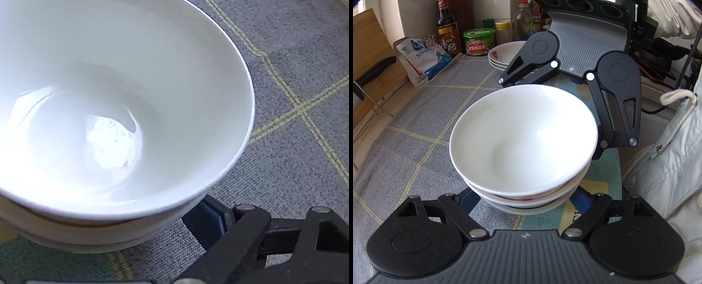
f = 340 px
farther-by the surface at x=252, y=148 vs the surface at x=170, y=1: 8 cm
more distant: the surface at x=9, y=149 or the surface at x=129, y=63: the surface at x=129, y=63
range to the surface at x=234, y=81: 12 cm
